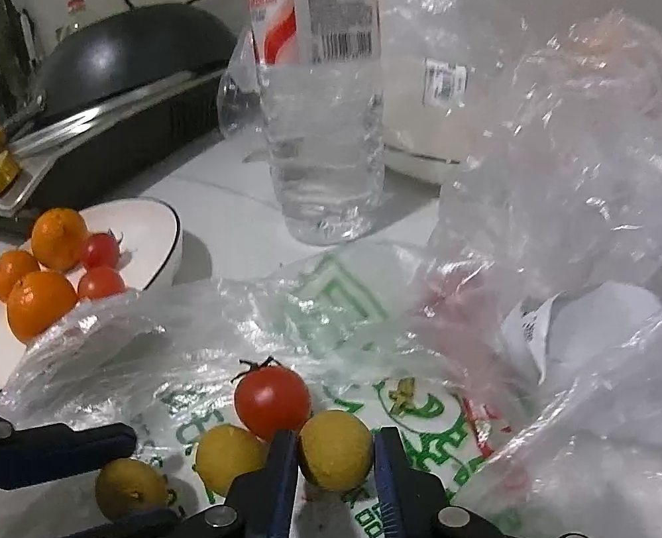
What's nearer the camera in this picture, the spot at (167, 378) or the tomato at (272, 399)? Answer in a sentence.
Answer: The tomato at (272, 399) is closer.
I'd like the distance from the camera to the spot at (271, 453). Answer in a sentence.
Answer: The spot at (271, 453) sits about 9.9 centimetres away.
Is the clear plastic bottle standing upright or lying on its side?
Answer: The clear plastic bottle is standing upright.
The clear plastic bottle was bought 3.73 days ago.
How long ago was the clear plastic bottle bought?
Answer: 3.73 days ago
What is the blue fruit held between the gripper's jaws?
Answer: The fruit between the jaws is yellowish, not blue, and looks like a small citrus fruit.
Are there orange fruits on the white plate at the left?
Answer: Yes, there are orange fruits on the white plate.
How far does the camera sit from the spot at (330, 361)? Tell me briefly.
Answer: Roughly 15.8 centimetres from the viewpoint.
